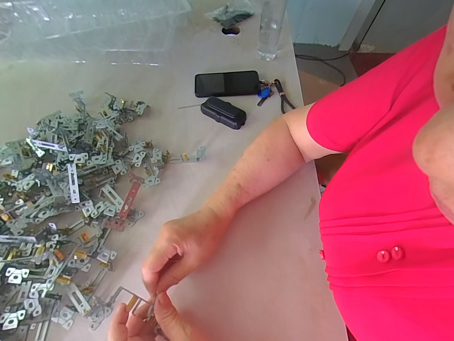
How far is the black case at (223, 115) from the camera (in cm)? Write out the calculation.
Endpoints: (201, 104), (244, 124)
True size ≈ 11.2 cm
Size in pixels = √((244 - 201)² + (124 - 104)²) = 47 px
Focal length ≈ 200 px
Distance = focal length × true size / size in pixels = 200 × 11.2 / 47 = 47.7 cm
